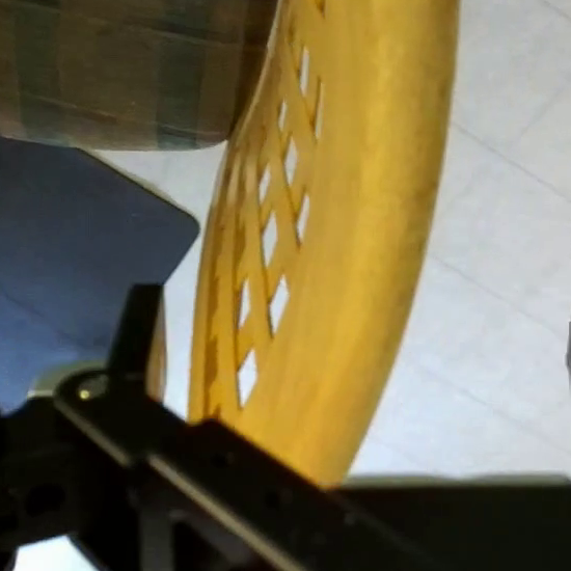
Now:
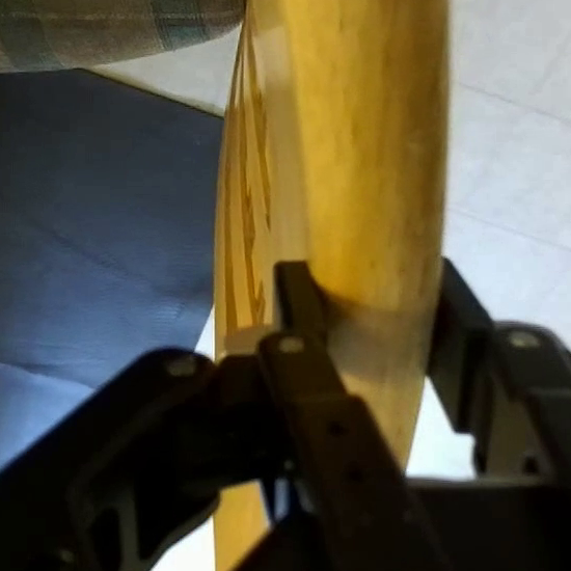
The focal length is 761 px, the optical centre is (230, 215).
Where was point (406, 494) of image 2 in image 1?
on the gripper
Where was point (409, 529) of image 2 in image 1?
on the gripper
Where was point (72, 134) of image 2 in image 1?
[21, 182]
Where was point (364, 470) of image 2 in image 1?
on the gripper
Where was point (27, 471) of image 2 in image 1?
on the gripper
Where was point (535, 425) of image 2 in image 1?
on the gripper
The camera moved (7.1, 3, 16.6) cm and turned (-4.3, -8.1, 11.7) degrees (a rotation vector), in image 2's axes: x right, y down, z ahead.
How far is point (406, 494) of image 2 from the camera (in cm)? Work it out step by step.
Same point in image 1: it moves with the camera, so can't triangulate
Depth ~ 8.5 cm
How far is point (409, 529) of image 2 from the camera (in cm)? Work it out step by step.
Same point in image 1: it moves with the camera, so can't triangulate
Depth ~ 7.7 cm
